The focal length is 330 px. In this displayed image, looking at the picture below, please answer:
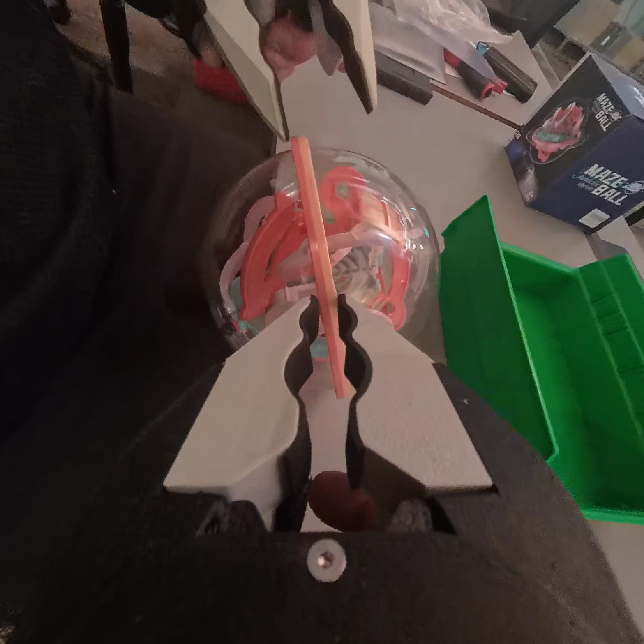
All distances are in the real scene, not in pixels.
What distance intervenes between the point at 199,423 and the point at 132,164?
12.65 inches

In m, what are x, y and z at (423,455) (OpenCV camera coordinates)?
(0.021, 0.028, 0.068)

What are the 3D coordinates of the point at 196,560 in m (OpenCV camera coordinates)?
(-0.018, 0.036, 0.049)

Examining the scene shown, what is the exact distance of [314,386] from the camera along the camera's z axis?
10.95 inches

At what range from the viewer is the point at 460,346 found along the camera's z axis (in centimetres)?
32.4

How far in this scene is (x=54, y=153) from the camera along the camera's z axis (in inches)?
7.76

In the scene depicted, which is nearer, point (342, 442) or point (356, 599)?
point (356, 599)

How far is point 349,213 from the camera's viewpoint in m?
0.17

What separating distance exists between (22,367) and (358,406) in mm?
217

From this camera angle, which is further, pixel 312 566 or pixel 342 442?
pixel 342 442

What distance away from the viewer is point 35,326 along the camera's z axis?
0.20 meters

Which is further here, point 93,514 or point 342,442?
point 342,442

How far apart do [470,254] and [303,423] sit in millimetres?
313

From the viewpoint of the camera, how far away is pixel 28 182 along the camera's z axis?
0.18m

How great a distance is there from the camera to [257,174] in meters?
0.19

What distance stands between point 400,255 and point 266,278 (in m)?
0.07

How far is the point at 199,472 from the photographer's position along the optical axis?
0.07 m

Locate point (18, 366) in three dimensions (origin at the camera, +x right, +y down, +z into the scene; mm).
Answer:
(-174, 26, 195)

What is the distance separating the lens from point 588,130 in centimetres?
48.4

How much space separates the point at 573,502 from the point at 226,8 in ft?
0.76
